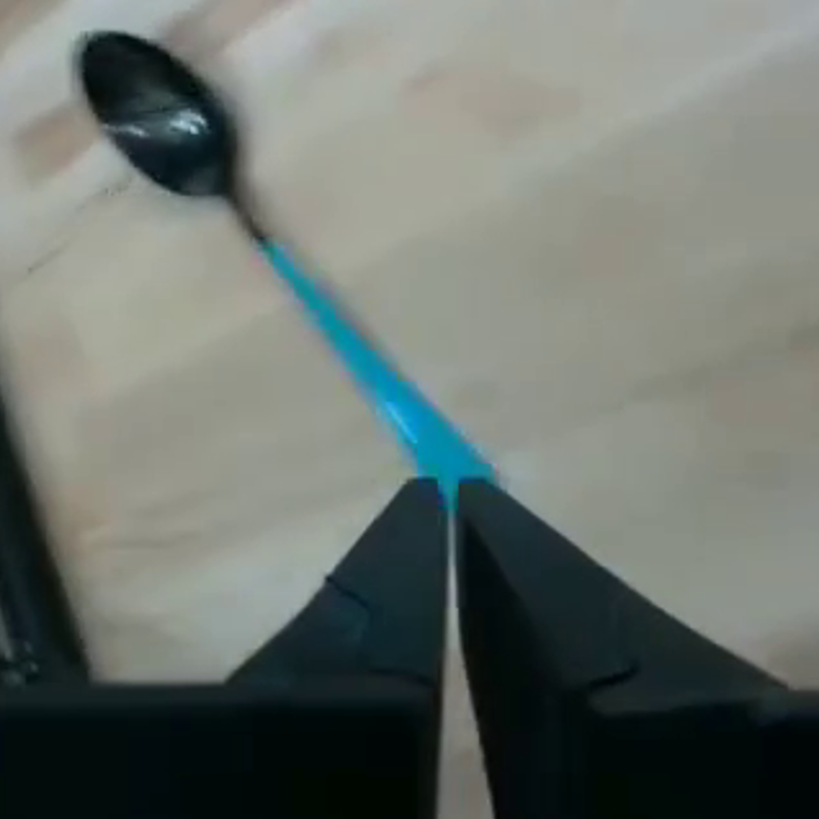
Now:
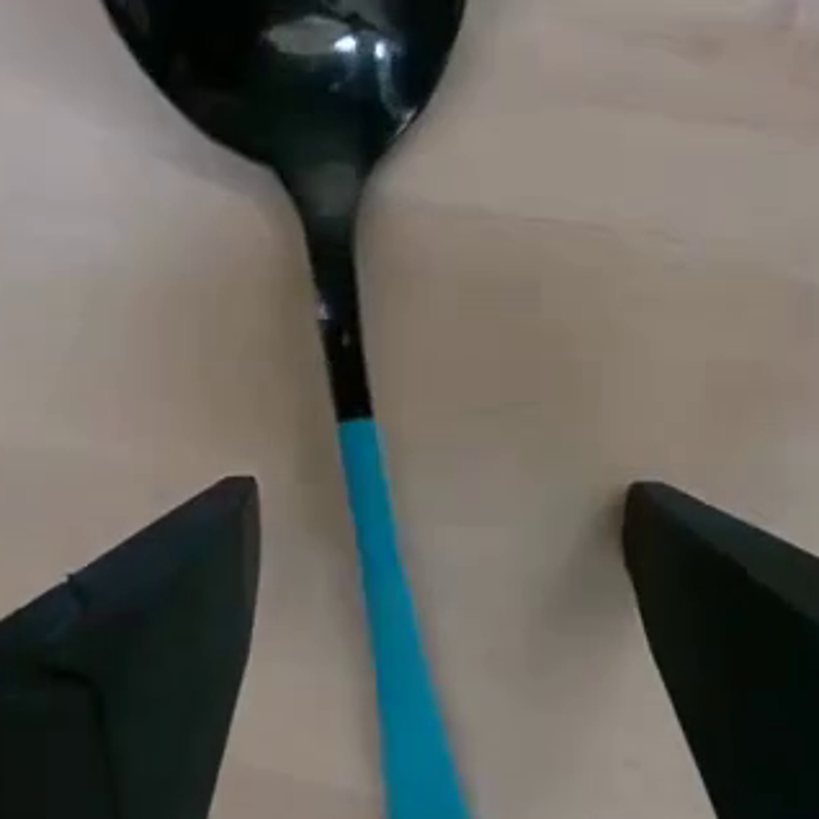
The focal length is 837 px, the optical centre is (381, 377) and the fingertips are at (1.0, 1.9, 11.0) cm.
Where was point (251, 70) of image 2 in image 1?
[178, 171]
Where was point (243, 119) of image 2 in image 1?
[186, 184]
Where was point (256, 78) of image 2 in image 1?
[180, 171]
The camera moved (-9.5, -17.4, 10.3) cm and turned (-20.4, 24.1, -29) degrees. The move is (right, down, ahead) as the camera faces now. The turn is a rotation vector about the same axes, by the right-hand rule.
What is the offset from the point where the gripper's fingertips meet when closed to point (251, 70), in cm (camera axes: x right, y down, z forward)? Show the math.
Match in image 1: (178, 171)
Lens distortion: small
Corrected for the turn = (178, 171) rotated by (20.4, -24.1, 29) degrees = (-55, -501)
Disparity in y = -501 - 70 = -571 px
Pixels from centre = -501 - 377 = -878 px
Depth = (focal length * move down - pixels from centre * move ahead) / disparity = (837 * (-17.4) - (-878) * 10.3) / (-571) = (-14563.8 - (-9043.4)) / (-571) = -5520.4 / (-571) = 9.7 cm
Right of the camera = (x - centre x) * depth / focal length = (251 - 381) * 9.7 / 837 = -1.5 cm
Down from the camera = (y - centre y) * depth / focal length = (70 - 377) * 9.7 / 837 = -3.6 cm
From the fingertips = (right, down, depth) - fingertips = (-1.5, -3.6, 9.7) - (1.0, 1.9, 11.0) = (-2.5, -5.5, -1.3) cm
Would closing now pinch that exact spot? no
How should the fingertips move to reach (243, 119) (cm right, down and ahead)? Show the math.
Match in image 1: (186, 184)
Lens distortion: small
Corrected for the turn = (186, 184) rotated by (20.4, -24.1, 29) degrees = (-51, -472)
Disparity in y = -472 - 119 = -591 px
Pixels from centre = -472 - 377 = -849 px
Depth = (focal length * move down - pixels from centre * move ahead) / disparity = (837 * (-17.4) - (-849) * 10.3) / (-591) = (-14563.8 - (-8744.7)) / (-591) = -5819.1 / (-591) = 9.8 cm
Right of the camera = (x - centre x) * depth / focal length = (243 - 381) * 9.8 / 837 = -1.6 cm
Down from the camera = (y - centre y) * depth / focal length = (119 - 377) * 9.8 / 837 = -3.0 cm
From the fingertips = (right, down, depth) - fingertips = (-1.6, -3.0, 9.8) - (1.0, 1.9, 11.0) = (-2.6, -4.9, -1.2) cm
Would closing now pinch that exact spot? no
